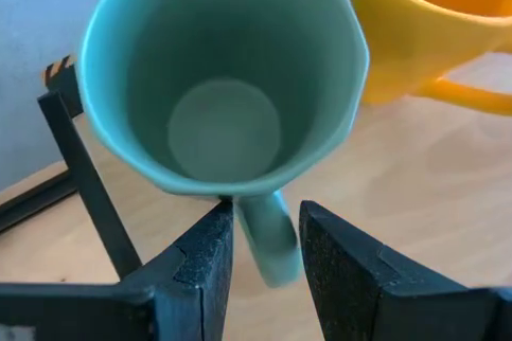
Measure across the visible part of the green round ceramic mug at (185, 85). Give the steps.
Real size ≈ 7.9 cm
Endpoints: (80, 48), (343, 141)
Size in pixels = √((343 − 80)² + (141 − 48)²) = 279 px
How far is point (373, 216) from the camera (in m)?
0.188
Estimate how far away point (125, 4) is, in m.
0.106
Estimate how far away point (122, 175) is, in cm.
19.1
